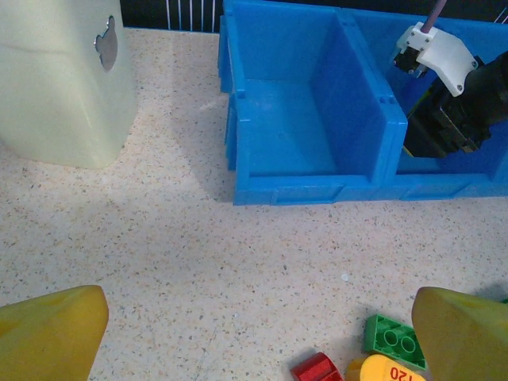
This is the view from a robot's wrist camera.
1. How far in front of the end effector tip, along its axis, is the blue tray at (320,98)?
38.0 centimetres
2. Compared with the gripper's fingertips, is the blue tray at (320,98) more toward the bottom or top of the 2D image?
Top
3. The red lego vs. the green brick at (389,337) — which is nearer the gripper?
The red lego
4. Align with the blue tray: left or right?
Right
